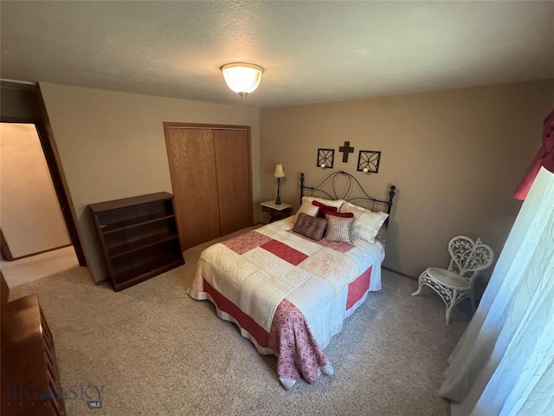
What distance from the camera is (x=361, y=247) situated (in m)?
2.44

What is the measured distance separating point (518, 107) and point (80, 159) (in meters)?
4.34

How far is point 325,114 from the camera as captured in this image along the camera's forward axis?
315 centimetres

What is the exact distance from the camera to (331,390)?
5.26 feet

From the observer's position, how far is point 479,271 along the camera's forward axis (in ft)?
7.34

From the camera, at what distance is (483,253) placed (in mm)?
2186

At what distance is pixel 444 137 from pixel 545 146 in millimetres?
1281

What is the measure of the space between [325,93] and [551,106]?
1.90 metres

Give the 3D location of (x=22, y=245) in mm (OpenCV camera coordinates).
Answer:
(-3889, 576, 3305)

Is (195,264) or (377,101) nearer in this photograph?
(377,101)

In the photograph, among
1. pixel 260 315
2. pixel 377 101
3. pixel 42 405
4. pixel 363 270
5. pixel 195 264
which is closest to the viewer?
pixel 42 405

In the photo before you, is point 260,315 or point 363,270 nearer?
point 260,315

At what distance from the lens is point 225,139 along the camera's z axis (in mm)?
3668

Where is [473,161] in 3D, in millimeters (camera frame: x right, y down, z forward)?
(2017, -474, 2211)

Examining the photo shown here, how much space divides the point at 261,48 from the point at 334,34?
16.3 inches

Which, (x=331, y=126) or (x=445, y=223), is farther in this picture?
(x=331, y=126)

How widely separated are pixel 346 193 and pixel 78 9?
3035 mm

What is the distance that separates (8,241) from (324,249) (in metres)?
4.56

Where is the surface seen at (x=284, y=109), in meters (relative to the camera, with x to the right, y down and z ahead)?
(0.12, -1.65, 3.62)

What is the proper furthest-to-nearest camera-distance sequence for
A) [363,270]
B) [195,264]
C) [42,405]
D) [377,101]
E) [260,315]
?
[195,264]
[377,101]
[363,270]
[260,315]
[42,405]

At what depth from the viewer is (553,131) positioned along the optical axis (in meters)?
1.12

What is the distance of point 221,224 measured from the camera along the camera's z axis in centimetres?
400

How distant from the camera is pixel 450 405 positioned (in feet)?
4.97
